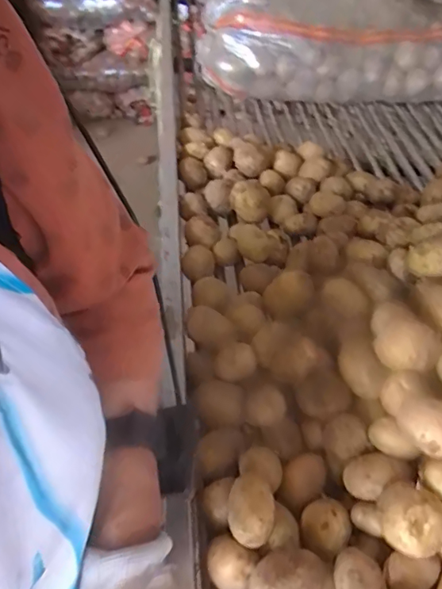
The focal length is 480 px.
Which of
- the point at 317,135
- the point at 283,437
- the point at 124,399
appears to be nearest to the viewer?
the point at 124,399

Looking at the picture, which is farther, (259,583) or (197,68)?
(197,68)

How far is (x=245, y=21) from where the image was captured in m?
1.006

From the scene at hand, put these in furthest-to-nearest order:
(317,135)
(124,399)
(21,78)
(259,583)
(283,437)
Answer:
(317,135) → (283,437) → (259,583) → (124,399) → (21,78)

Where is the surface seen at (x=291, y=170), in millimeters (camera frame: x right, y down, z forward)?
(133, -234, 894)

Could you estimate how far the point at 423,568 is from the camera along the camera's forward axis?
414mm

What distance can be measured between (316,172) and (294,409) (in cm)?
49.6

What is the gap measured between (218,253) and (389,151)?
1.667 feet

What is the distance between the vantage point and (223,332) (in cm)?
61.0

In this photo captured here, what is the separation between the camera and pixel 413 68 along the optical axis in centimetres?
102.0

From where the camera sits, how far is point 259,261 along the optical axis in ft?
2.392

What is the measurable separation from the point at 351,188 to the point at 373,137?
306 millimetres

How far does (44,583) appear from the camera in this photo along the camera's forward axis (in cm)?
27.1

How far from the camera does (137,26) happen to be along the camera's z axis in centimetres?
257.0

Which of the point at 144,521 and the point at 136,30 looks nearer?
the point at 144,521

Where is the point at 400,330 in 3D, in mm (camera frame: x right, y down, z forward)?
(187, 38, 499)

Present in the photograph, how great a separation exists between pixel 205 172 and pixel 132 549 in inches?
27.60

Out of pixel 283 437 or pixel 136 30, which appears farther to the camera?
pixel 136 30

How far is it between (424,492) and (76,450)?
12.24 inches

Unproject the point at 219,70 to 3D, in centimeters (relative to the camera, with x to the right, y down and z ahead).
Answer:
(-0.3, -49.9, 105.8)

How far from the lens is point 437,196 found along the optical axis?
74.2 centimetres

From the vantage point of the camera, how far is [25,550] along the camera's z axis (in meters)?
0.242

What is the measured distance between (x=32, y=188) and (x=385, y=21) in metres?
1.145
